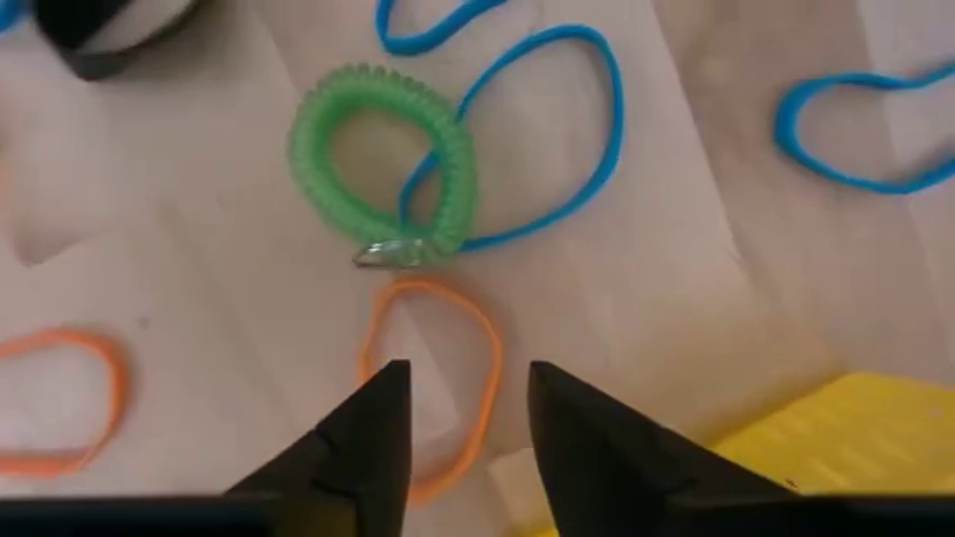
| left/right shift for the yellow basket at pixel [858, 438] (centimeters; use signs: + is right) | 10 |
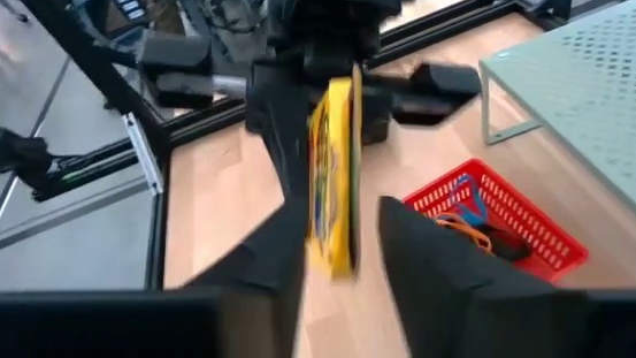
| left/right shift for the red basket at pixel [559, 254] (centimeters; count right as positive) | 24 |
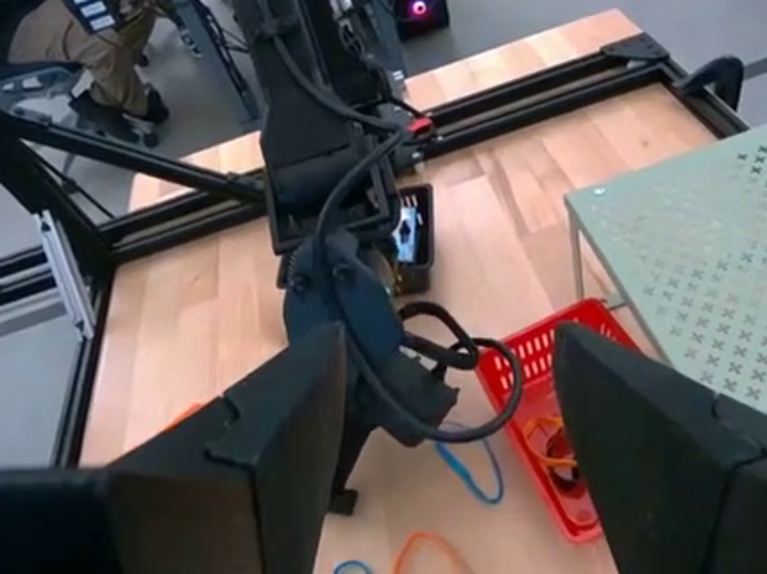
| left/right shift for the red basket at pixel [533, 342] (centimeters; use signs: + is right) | 9 |
